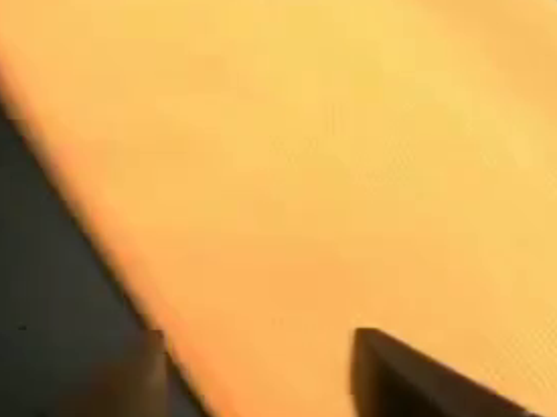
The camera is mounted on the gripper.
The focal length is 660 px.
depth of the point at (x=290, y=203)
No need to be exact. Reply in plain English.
Judging by eye, the point at (x=290, y=203) is 167 mm from the camera.
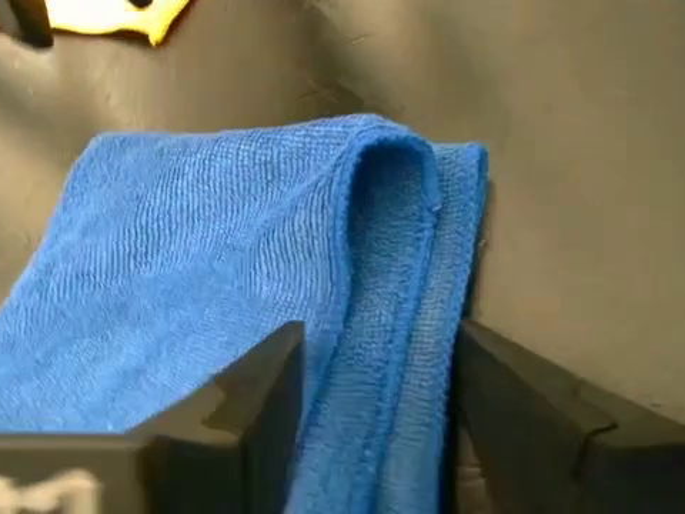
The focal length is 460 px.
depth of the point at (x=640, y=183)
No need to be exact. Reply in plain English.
Judging by eye, the point at (x=640, y=183) is 99 mm from the camera.
